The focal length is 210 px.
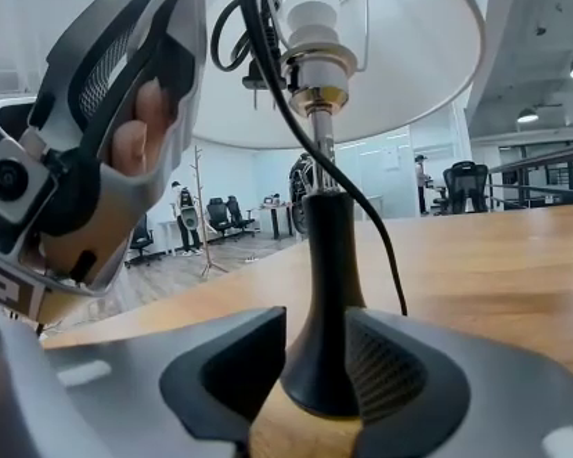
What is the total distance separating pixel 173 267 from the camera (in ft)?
11.006

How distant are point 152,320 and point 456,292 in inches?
15.57

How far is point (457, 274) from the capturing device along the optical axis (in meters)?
0.241

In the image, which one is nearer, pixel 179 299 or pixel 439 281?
pixel 439 281

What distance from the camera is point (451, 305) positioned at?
184 mm

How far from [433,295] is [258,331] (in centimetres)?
23.2

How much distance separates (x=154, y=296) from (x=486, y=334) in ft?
9.125

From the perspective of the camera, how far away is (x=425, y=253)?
350 millimetres

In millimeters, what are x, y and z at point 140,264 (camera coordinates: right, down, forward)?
(-2801, 735, 3707)

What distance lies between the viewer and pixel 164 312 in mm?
292

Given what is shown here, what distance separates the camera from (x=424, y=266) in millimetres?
299

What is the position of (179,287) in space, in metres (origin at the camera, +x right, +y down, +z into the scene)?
(-1.327, 0.730, 2.493)

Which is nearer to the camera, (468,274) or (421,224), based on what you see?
(468,274)

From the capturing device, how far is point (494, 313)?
14.3 cm

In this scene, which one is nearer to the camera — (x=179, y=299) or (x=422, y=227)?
(x=179, y=299)

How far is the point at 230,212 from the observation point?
516.1 centimetres

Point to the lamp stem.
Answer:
[327,294]

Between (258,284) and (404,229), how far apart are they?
473 mm
